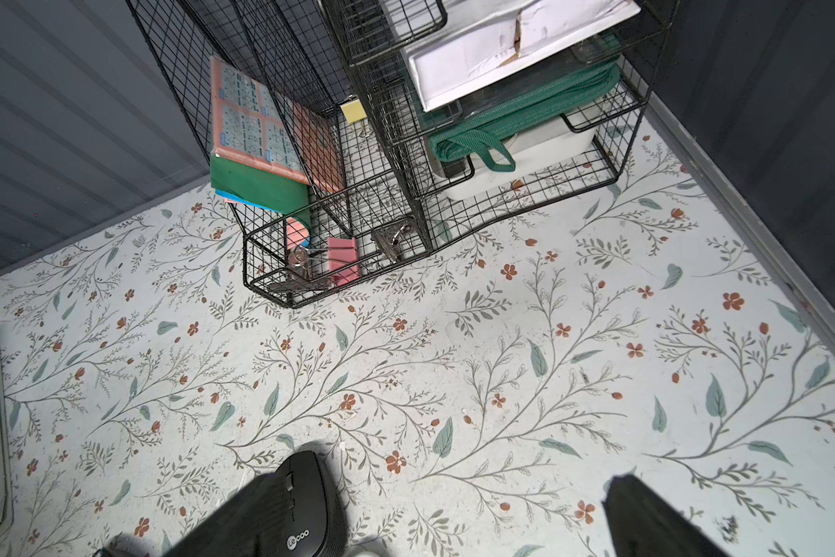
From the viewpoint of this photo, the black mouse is 284 mm away.
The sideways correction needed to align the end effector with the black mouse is 118 mm left.
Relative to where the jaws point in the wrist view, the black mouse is 214 mm down.
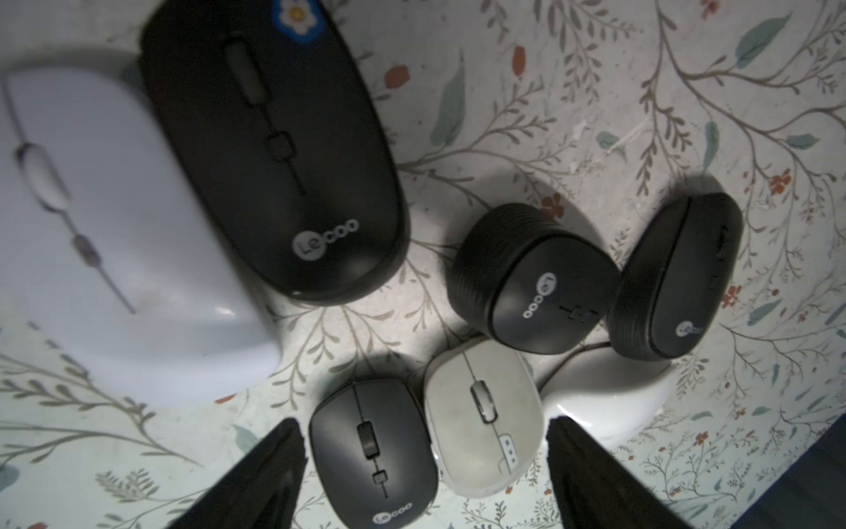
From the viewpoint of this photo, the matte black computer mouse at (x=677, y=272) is 155 mm away.
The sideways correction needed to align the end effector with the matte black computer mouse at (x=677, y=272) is 133 mm right.
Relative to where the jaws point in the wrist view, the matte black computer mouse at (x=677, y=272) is 14 mm up.
